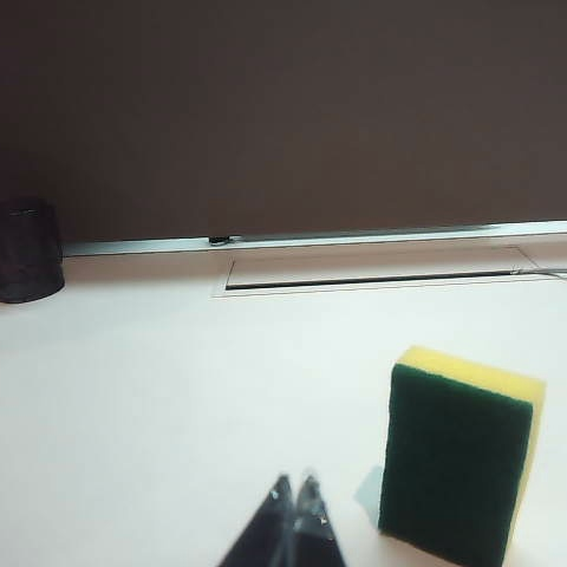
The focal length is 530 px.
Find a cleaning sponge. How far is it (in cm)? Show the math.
Position in the image: (464, 418)
Edge pixels: (387, 443), (526, 476)
Apparent span = sqrt((526 - 387)**2 + (476 - 443)**2) = 143 px
True span ~ 7.1 cm
Distance from the camera = focal length * true span / apparent span = 530 * 7.1 / 143 = 26.3 cm
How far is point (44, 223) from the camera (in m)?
0.609
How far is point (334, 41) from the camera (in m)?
0.634
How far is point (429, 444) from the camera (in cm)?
27.6
